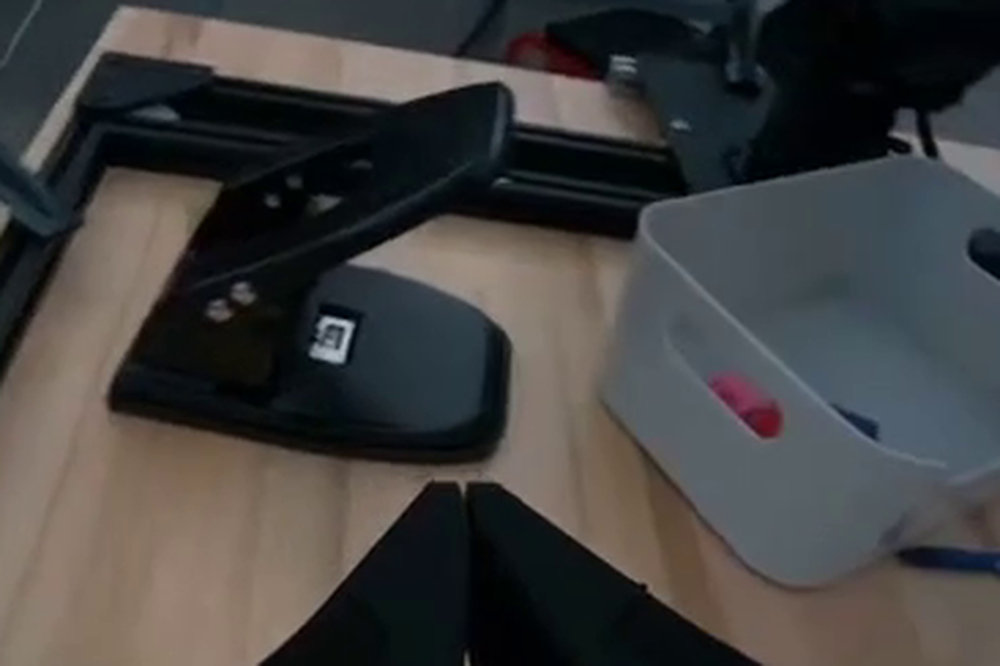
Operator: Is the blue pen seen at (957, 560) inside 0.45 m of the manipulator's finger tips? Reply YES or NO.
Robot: YES
